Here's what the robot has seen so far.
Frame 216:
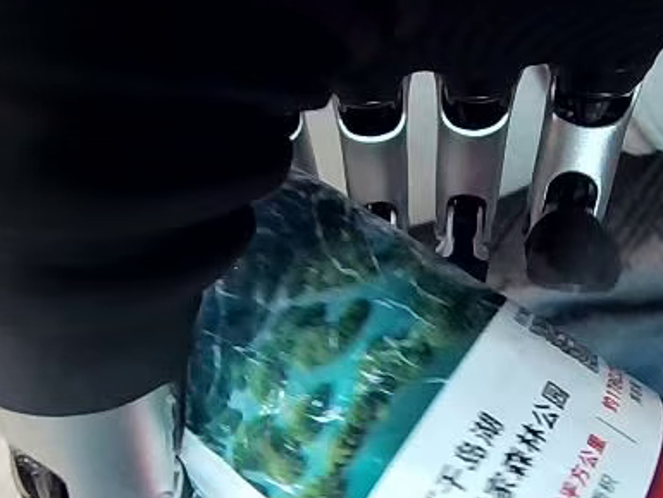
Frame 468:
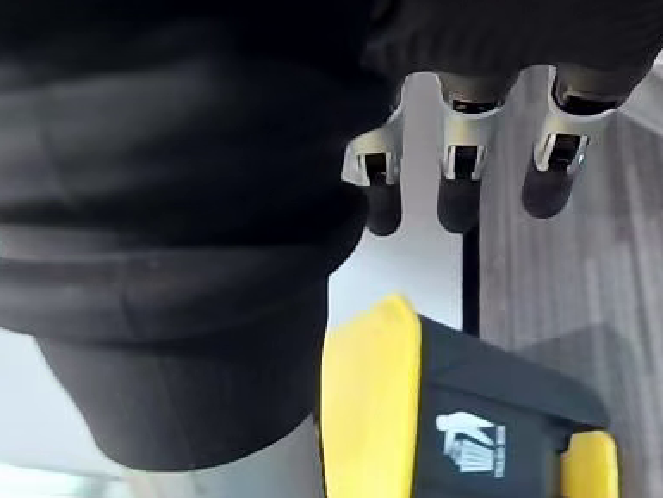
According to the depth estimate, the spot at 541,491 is 0.624 m from the camera.
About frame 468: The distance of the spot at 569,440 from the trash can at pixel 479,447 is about 0.187 m.
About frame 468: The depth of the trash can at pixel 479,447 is 0.600 m.
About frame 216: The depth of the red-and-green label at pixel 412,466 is 0.070 m.
